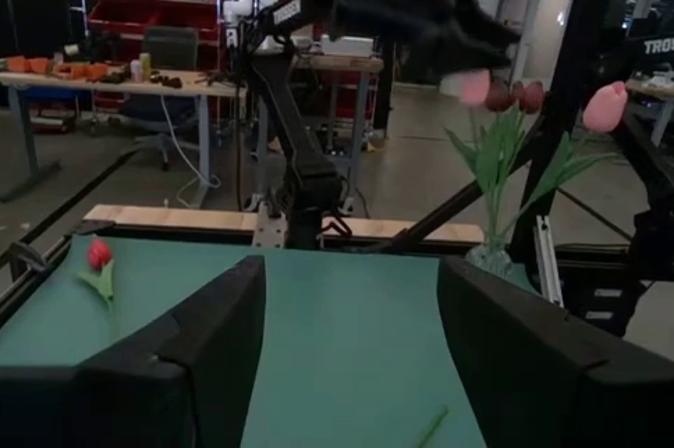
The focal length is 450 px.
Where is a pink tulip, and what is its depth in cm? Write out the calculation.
Pixel: (606, 107)
Edge pixels: (595, 130), (618, 83)
Apparent span = √((618 − 595)² + (130 − 83)²) = 52 px
Real span ≈ 5.0 cm
Depth = focal length × real span / apparent span = 450 × 5.0 / 52 = 43.3 cm
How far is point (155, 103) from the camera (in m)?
3.520
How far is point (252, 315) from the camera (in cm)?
9.0
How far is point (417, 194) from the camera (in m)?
3.435
